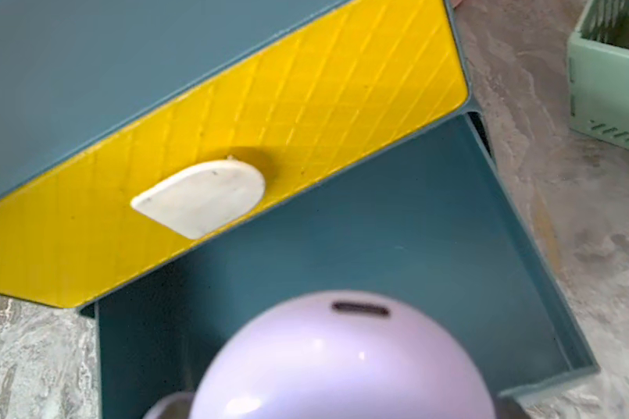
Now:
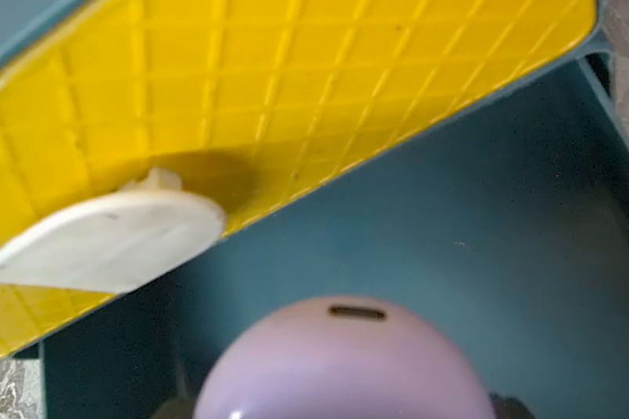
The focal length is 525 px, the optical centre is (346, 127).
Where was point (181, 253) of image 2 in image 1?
[234, 212]
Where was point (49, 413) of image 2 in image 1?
[101, 356]
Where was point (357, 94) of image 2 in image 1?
[342, 122]
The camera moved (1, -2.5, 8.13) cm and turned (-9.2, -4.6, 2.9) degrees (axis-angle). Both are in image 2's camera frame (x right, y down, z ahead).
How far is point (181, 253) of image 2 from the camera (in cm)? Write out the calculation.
Match in image 1: (234, 212)
Lens distortion: small, but non-square pixels can throw off triangulation
Depth by eye ≈ 10.7 cm
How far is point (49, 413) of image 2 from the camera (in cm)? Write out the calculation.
Match in image 1: (101, 356)
Lens distortion: small, but non-square pixels can throw off triangulation
Depth by eye ≈ 16.4 cm
